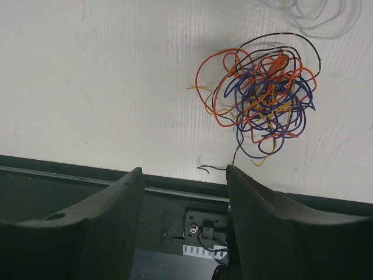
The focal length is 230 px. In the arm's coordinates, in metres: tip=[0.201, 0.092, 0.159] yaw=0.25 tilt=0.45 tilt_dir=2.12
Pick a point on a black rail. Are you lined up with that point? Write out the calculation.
Black rail: at (175, 186)
Where the gripper would land: (203, 104)
Error right in the image ≈ -0.041 m
Error up in the image ≈ -0.131 m
Image right, in the arm's axes = (cos(yaw), sin(yaw)) = (cos(0.25), sin(0.25)) = (0.969, 0.247)
Image up, in the arm's axes = (-sin(yaw), cos(yaw)) = (-0.247, 0.969)
Move = error right × image right + error up × image up = -0.041 × (0.969, 0.247) + (-0.131) × (-0.247, 0.969) = (-0.007, -0.137) m
Goal = tip + move = (0.201, 0.092) + (-0.007, -0.137) = (0.194, -0.045) m
Length of the move = √((-0.007)² + (-0.137)²) = 0.137 m
Lined up (within 0.02 m)? 0.137 ≥ 0.02, so no
